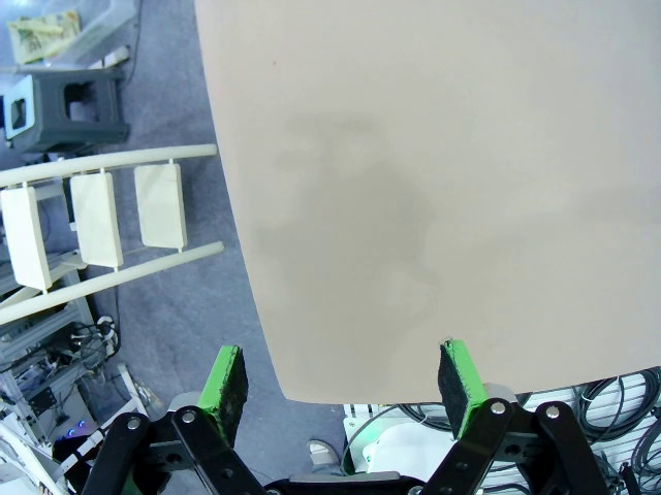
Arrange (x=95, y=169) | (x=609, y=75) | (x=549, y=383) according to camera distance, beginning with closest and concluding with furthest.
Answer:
(x=609, y=75)
(x=549, y=383)
(x=95, y=169)

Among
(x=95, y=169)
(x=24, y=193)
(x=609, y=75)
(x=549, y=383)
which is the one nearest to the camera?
(x=609, y=75)

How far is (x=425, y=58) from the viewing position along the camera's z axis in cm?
28.3

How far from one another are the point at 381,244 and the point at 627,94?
28.0cm

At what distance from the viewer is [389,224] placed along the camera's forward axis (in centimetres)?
33.7

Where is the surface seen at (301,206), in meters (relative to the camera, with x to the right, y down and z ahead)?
(-0.028, -0.044, 0.353)

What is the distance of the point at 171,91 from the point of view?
4.021 ft

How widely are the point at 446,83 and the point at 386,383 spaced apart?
30.8cm

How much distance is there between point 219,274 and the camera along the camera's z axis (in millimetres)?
1408

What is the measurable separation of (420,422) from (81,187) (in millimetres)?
1164

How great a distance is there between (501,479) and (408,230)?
1.766 ft

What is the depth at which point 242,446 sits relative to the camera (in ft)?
5.59

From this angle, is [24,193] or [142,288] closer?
[24,193]

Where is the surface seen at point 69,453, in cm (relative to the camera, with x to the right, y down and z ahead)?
(-146.6, 112.9, 151.9)

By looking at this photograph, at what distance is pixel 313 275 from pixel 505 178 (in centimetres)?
20.5

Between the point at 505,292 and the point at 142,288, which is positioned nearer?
the point at 505,292

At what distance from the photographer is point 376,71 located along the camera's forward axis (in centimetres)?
29.7

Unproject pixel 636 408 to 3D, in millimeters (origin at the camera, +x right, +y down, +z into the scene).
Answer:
(533, 272, 450)

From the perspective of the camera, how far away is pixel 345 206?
342 millimetres

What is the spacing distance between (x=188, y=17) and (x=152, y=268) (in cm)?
92.3

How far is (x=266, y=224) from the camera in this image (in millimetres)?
369

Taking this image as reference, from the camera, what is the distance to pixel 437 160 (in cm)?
30.8

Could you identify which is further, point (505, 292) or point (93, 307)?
point (93, 307)
